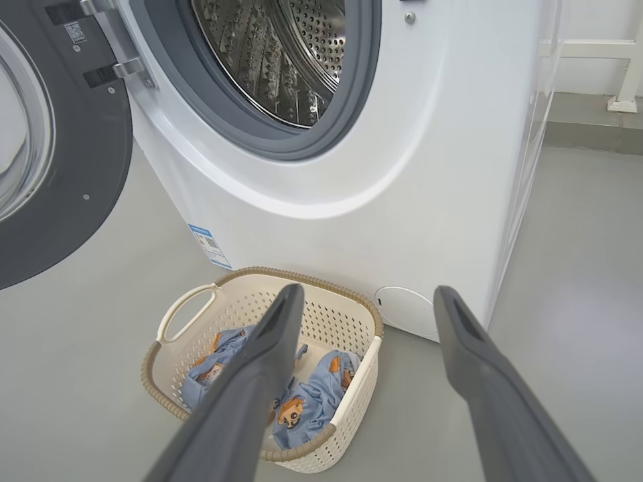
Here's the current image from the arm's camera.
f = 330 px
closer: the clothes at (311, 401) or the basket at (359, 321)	clothes
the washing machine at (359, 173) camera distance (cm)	37.3
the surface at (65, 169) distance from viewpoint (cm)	44.1
